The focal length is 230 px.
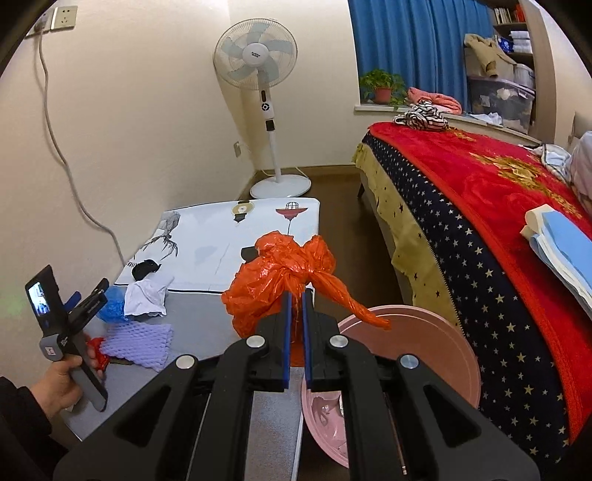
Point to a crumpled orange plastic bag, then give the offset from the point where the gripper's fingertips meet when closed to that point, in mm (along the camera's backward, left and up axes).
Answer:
(281, 281), offset (-12, 10, 12)

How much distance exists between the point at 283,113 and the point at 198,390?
1560mm

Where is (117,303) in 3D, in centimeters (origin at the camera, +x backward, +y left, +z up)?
(-30.6, 32.0, -10.9)

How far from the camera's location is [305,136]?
56.23 inches

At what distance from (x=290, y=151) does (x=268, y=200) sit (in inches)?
41.20

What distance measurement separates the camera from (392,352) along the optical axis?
1.135ft

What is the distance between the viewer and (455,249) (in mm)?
290

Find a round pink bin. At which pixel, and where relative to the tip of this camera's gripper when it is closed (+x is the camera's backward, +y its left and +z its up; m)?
(418, 343), offset (-0.181, -0.202, -0.130)

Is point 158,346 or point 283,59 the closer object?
point 158,346

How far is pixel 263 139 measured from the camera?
145.8 centimetres

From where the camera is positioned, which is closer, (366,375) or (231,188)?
(366,375)

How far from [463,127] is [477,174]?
1405 millimetres

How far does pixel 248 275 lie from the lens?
14.7 centimetres

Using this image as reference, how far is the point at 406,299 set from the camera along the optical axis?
50.1 cm

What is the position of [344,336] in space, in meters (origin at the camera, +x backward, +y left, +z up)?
(-0.081, -0.019, -0.036)

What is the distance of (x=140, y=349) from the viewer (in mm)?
270

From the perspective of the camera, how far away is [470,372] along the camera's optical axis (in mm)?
204

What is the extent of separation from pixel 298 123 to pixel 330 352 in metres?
1.54

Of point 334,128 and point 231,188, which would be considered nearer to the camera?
point 231,188
